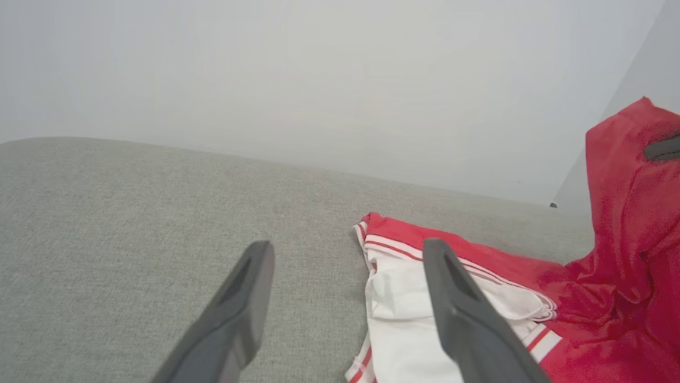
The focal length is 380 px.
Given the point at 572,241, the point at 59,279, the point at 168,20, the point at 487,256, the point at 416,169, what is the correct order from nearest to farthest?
the point at 59,279 → the point at 487,256 → the point at 572,241 → the point at 168,20 → the point at 416,169

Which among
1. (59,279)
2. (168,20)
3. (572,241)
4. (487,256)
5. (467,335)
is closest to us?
(467,335)

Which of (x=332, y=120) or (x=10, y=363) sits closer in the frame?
(x=10, y=363)

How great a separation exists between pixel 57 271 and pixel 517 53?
701 millimetres

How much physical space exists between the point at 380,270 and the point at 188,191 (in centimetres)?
20.7

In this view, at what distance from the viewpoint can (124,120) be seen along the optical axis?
0.68 meters

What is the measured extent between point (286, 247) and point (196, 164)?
180 mm

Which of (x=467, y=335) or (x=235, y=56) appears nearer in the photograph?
(x=467, y=335)

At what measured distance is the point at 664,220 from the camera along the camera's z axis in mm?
232

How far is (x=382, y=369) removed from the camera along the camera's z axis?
22.3cm

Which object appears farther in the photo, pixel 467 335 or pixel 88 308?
pixel 88 308

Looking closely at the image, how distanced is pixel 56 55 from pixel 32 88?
0.274 ft

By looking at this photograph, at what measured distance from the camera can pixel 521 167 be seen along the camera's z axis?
76.8 centimetres

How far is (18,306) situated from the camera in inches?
9.12

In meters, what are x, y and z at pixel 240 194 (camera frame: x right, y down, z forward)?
(-0.101, 0.004, 0.381)

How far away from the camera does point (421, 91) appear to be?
26.53 inches

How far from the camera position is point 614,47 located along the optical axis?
2.120 ft

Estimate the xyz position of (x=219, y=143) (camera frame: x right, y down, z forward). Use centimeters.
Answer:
(-22.8, -9.0, 71.1)

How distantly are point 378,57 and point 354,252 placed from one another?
42.7cm

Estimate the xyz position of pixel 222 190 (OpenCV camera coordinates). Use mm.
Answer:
(-119, 0, 384)

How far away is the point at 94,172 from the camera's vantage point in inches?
14.98

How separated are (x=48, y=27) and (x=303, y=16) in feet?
1.35

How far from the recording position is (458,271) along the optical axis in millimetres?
87
